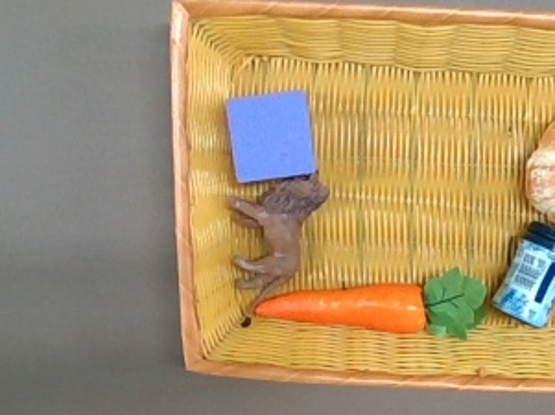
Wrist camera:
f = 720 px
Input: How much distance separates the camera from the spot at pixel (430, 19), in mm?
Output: Somewhere near 526 mm.
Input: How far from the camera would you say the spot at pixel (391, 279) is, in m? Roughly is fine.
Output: That's 0.60 m.
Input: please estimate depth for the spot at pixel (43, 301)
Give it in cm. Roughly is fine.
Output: Looks like 63 cm.
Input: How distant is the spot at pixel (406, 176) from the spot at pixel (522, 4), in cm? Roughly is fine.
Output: approx 17 cm
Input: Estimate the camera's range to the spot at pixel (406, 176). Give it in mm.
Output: Its depth is about 598 mm.
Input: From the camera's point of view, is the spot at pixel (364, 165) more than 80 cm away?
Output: No
